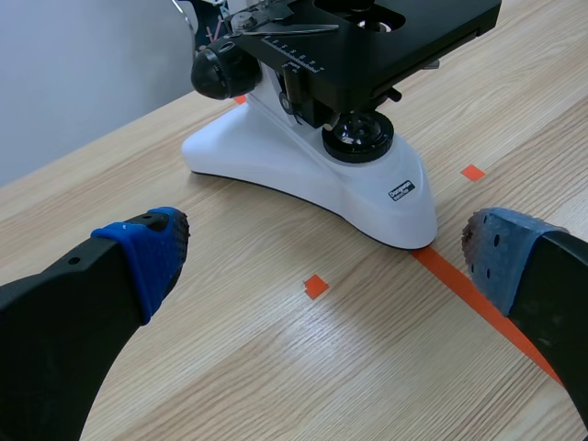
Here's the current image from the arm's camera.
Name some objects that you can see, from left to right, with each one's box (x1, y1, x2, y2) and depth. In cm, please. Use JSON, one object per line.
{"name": "white and black microscope", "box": [183, 0, 501, 250], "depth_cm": 22.0}
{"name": "orange tape", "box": [304, 275, 329, 300], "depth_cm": 33.7}
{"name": "orange tape", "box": [413, 247, 561, 384], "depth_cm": 32.6}
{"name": "orange tape", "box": [461, 164, 485, 182], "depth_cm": 39.3}

